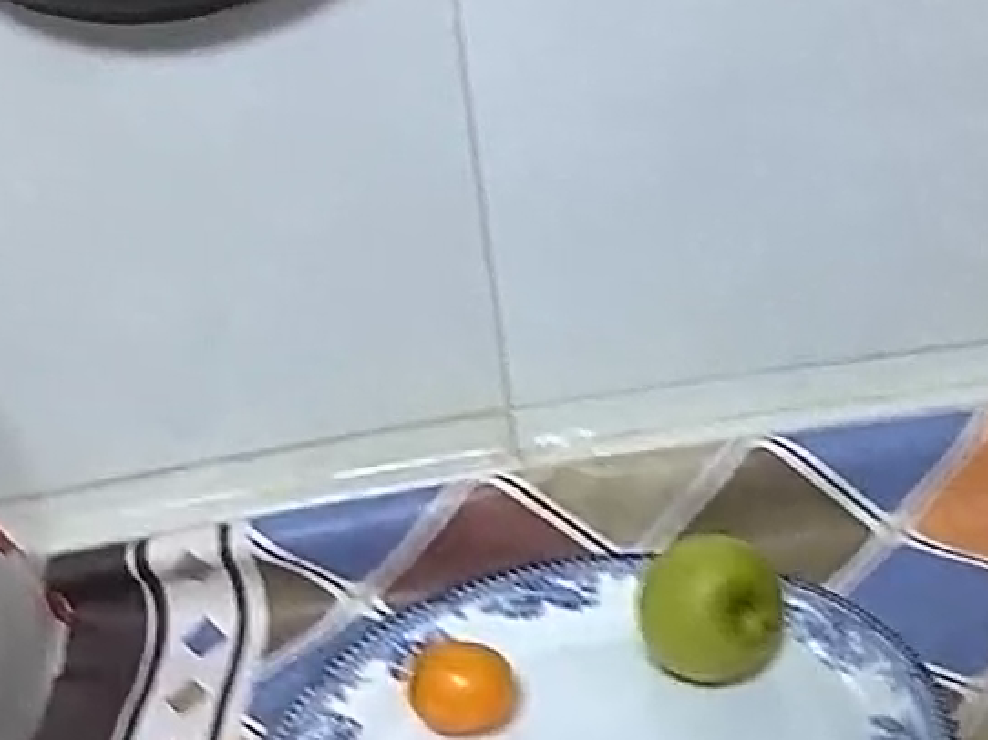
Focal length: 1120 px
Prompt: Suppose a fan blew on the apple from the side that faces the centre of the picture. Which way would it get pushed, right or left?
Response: right

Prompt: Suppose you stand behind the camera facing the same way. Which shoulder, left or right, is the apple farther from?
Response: left

